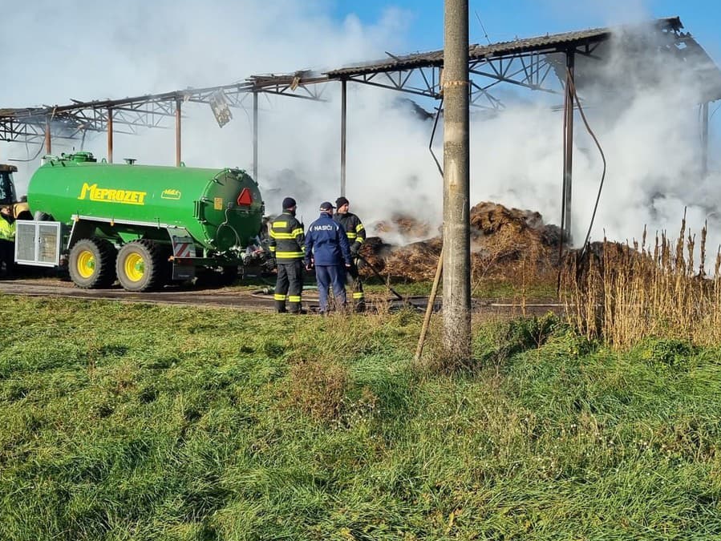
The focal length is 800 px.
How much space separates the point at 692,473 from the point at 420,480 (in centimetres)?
137

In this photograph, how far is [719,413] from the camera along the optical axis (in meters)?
4.88

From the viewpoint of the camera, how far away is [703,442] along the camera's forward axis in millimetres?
4436

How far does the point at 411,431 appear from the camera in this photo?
4706 millimetres

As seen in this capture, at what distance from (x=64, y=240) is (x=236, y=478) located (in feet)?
41.1

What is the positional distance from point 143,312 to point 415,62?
31.7 ft

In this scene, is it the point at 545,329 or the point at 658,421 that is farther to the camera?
the point at 545,329

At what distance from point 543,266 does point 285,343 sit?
377 inches

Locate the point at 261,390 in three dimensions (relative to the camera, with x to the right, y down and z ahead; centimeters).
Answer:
(-72, 87, 581)

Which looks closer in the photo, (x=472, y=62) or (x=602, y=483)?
(x=602, y=483)

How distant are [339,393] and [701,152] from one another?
17.7 m

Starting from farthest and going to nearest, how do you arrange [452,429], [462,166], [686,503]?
[462,166]
[452,429]
[686,503]

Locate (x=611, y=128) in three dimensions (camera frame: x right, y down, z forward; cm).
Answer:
(651, -368, 2061)

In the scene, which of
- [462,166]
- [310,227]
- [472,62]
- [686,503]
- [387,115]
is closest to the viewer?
[686,503]

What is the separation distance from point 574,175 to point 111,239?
39.7 ft

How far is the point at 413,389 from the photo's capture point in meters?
5.60

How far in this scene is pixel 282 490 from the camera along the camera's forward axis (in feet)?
12.6

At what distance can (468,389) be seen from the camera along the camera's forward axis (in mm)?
5480

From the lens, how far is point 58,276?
58.1 ft

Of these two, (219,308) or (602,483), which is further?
(219,308)

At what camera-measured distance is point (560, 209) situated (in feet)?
66.3

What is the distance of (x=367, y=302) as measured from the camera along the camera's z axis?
11.3 meters

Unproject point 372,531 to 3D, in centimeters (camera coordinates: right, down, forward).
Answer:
(5, 113, 346)
